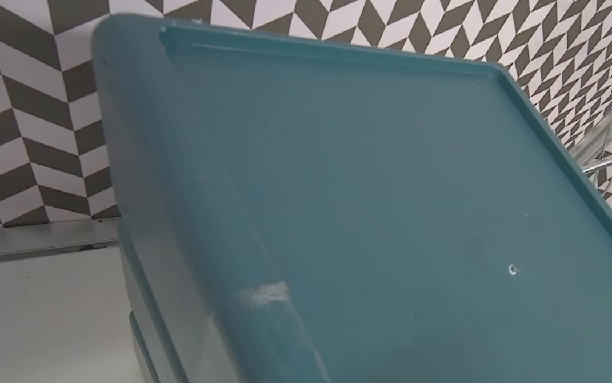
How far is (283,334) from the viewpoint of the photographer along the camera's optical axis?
80mm

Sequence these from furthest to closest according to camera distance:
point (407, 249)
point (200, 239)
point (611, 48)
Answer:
point (611, 48), point (407, 249), point (200, 239)

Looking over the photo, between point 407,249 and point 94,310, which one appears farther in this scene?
point 94,310

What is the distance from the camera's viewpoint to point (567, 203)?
164mm

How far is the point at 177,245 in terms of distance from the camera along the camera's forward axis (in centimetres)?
9.7

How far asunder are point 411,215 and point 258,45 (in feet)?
0.244

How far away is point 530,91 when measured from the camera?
469mm

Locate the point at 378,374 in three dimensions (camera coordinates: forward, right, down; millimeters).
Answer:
(87, 18, 42)

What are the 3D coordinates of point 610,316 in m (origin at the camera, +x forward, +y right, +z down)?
(0.127, 0.120, 0.045)

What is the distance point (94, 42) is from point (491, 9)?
1.115 ft

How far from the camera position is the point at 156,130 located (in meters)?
0.107

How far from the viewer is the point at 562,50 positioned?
1.408ft

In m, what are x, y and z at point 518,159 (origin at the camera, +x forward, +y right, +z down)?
(0.171, 0.101, -0.015)

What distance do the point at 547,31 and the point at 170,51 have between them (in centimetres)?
41.8

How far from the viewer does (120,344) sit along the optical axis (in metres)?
0.289

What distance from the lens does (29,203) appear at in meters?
0.331

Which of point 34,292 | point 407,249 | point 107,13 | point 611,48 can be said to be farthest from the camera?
point 611,48

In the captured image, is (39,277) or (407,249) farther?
(39,277)

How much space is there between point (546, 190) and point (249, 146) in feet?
0.443

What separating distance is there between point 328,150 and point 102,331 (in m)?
0.247

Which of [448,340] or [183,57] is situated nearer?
[448,340]

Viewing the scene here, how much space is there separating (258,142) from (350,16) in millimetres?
225

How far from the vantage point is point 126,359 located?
0.925 feet
